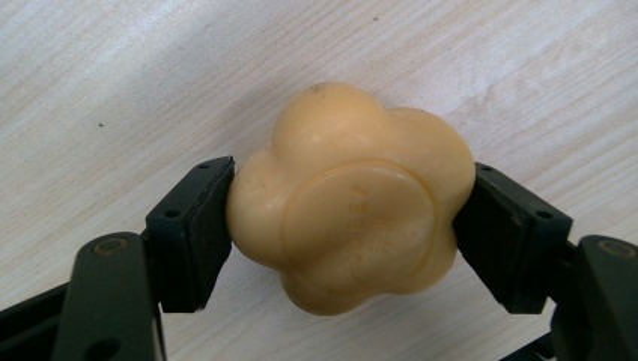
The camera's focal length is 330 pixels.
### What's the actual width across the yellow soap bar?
6.1cm

